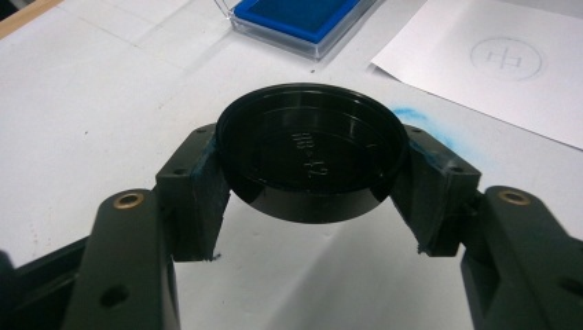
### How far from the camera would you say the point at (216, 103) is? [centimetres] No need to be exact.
20

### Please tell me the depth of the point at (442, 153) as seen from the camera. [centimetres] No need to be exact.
8

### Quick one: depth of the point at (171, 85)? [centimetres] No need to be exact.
22

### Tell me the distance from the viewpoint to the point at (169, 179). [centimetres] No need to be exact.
7

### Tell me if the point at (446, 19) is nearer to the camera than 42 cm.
Yes.

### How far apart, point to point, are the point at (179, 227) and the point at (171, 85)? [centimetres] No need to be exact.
18

